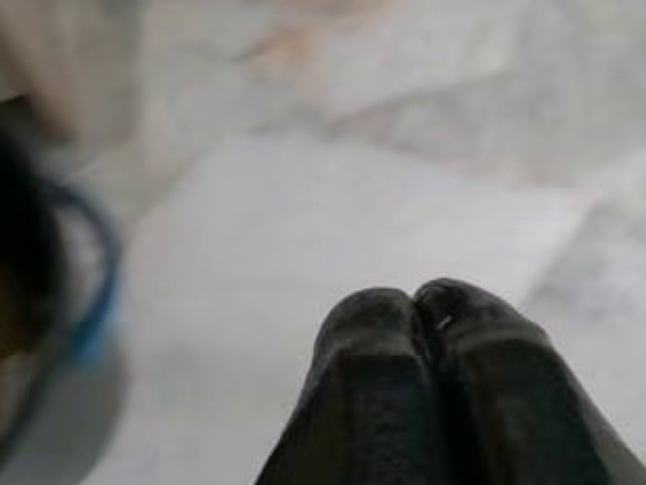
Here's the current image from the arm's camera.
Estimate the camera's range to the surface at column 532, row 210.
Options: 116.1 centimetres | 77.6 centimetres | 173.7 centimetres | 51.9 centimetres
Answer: 77.6 centimetres
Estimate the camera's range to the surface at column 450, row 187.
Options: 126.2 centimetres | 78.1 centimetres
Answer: 78.1 centimetres
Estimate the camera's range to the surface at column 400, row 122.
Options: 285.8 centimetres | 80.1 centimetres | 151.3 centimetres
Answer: 80.1 centimetres
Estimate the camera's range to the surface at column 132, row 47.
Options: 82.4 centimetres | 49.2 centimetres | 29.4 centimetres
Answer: 82.4 centimetres
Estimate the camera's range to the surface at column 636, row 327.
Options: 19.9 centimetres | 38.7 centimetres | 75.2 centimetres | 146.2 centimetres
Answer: 75.2 centimetres
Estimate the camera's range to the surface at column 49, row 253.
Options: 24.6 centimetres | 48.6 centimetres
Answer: 48.6 centimetres
